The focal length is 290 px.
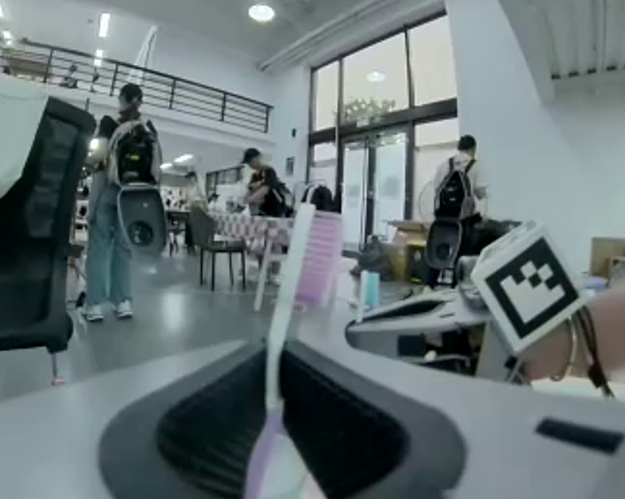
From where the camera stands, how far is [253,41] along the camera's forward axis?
5.25 m

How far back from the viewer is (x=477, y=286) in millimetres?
195

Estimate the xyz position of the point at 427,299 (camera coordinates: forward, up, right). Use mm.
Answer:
(276, -50, 109)

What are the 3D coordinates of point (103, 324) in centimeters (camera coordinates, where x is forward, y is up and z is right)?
(149.9, -50.2, -123.2)

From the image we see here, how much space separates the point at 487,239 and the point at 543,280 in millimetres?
3135

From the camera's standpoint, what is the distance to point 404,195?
179.42 inches

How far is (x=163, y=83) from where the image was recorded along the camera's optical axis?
4389 millimetres

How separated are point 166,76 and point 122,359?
17.159 ft

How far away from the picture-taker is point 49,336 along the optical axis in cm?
52.8

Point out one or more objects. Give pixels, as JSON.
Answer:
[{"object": "pale purple toothbrush", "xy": [274, 368]}]

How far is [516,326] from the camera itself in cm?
18.2

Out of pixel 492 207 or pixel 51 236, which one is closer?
pixel 51 236

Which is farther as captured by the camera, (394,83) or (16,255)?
(394,83)

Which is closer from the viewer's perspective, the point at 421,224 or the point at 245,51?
the point at 421,224

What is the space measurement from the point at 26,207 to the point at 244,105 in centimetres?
601.2

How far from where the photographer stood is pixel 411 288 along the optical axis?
338.4 centimetres

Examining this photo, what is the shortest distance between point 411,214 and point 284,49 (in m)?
4.16

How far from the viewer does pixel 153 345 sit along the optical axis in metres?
1.40
